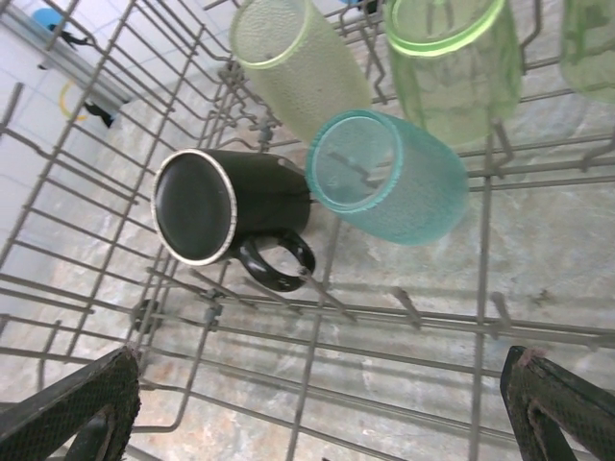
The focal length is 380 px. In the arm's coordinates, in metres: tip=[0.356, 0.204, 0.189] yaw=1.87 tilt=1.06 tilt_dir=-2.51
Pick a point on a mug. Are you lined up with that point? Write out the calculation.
Mug: at (222, 206)
Where the gripper would land if lowered vertically: (465, 412)
Offset right in the picture ≈ -0.105 m
Offset up in the picture ≈ 0.117 m
Picture right, in the arm's axes = (cos(yaw), sin(yaw)) = (cos(1.87), sin(1.87)) = (-0.295, 0.956)
Picture up, in the arm's axes = (-sin(yaw), cos(yaw)) = (-0.956, -0.295)
Move = offset right · picture right + offset up · picture up = -0.105 · (-0.295, 0.956) + 0.117 · (-0.956, -0.295) = (-0.081, -0.135) m
New position = tip + move = (0.356, 0.204) + (-0.081, -0.135) = (0.275, 0.069) m
Distance to move = √((-0.081)² + (-0.135)²) = 0.157 m
Lined up (within 0.02 m)? 0.157 ≥ 0.02, so no
